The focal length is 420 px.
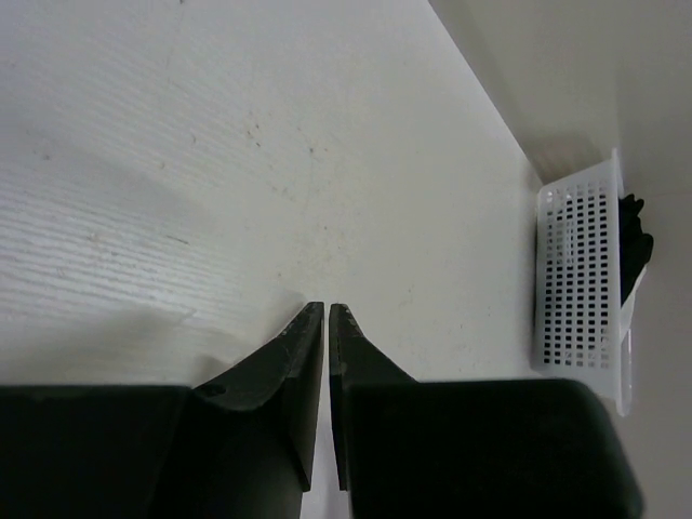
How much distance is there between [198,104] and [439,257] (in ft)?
0.786

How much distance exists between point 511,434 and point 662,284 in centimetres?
84.0

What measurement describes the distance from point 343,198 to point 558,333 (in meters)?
0.431

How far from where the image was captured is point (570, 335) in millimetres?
537

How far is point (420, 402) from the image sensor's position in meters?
0.033

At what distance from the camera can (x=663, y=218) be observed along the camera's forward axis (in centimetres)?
70.8

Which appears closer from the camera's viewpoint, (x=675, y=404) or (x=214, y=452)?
(x=214, y=452)

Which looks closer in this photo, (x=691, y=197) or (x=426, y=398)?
(x=426, y=398)

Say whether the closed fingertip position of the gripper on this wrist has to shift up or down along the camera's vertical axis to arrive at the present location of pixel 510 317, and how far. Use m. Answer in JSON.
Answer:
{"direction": "down", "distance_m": 0.046}

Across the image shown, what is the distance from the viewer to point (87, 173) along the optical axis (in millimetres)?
144

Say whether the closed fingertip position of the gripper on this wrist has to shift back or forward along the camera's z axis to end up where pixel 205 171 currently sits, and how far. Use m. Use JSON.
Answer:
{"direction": "forward", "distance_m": 0.031}

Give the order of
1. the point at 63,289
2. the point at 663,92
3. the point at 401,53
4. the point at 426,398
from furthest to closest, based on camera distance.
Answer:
the point at 663,92 → the point at 401,53 → the point at 63,289 → the point at 426,398

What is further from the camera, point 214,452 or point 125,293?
point 125,293

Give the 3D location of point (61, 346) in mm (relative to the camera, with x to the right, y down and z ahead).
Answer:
(-90, 26, 136)

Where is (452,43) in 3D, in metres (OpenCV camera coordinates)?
(0.109, -0.212, 0.399)

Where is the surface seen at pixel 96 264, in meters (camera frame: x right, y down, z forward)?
(-0.084, 0.000, 0.145)

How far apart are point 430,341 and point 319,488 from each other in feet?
0.502

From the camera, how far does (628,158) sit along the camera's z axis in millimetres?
614

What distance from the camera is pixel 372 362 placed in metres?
0.090

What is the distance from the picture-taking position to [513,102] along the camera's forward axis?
519 millimetres

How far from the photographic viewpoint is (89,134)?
0.474 ft

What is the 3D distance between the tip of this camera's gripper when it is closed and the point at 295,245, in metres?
0.079

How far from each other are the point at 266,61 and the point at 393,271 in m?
0.157

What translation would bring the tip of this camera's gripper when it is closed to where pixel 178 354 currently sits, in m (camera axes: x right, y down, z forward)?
(-0.059, 0.019, 0.018)

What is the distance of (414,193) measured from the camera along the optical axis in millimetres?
326

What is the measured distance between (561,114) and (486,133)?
0.488 feet

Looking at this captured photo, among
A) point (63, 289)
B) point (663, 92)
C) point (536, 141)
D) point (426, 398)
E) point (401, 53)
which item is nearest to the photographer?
point (426, 398)
